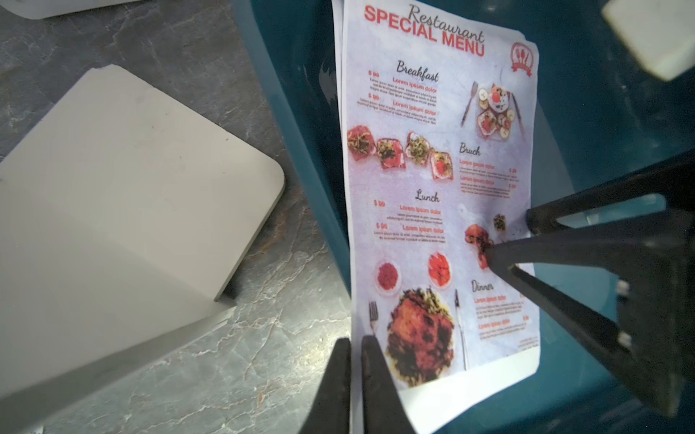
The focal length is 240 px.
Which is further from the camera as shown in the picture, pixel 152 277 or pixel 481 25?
pixel 481 25

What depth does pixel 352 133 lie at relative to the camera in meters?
0.125

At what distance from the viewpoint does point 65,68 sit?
170 millimetres

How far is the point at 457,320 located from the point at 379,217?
69 mm

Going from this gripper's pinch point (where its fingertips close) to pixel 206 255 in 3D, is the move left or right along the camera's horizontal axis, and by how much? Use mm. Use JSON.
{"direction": "left", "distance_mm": 92}

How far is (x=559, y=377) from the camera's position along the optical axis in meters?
0.180

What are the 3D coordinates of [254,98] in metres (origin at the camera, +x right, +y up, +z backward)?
(-0.069, 0.078, -0.174)

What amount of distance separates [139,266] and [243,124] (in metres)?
0.105

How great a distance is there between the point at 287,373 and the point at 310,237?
3.70 inches

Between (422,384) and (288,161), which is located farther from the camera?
(288,161)

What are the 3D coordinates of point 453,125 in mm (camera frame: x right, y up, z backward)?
(63, 51, -149)

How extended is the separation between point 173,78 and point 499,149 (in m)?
0.230

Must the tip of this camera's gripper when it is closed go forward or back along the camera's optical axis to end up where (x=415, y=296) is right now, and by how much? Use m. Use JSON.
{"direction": "forward", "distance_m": 0.031}

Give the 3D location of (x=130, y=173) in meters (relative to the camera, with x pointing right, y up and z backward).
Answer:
(-0.145, 0.025, -0.160)

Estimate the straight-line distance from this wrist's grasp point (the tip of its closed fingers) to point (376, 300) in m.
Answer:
0.028

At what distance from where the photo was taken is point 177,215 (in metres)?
0.160

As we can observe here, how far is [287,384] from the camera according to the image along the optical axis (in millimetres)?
178

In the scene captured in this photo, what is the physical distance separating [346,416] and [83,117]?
22.4cm

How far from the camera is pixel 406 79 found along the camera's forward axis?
0.457 ft

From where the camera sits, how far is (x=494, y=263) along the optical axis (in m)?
0.137

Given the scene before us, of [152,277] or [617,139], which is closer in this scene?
[152,277]

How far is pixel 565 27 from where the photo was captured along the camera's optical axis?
0.554ft

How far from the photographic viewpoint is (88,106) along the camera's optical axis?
0.159m

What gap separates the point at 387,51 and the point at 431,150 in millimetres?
57

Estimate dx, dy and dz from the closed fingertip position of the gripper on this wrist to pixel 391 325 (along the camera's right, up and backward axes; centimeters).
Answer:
(2.0, -0.1, -2.4)
